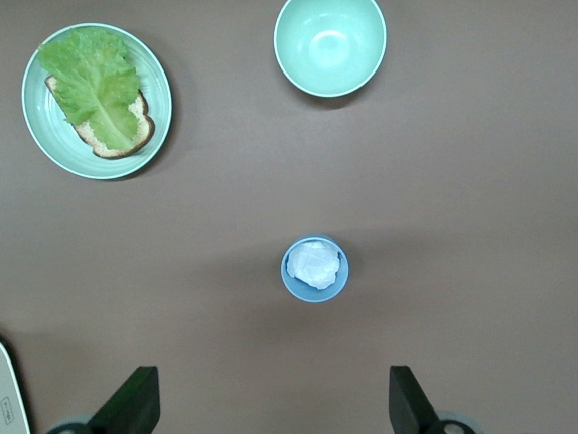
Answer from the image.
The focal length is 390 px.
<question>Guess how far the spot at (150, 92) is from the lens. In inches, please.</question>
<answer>21.2 inches</answer>
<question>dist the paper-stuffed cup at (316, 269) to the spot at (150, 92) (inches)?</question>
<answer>12.9 inches</answer>
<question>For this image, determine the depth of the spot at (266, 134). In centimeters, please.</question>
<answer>54.3 centimeters</answer>
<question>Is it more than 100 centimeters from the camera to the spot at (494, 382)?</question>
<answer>no</answer>
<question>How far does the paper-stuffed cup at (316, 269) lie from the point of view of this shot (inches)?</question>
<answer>19.9 inches</answer>
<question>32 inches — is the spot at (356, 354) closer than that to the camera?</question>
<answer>yes</answer>
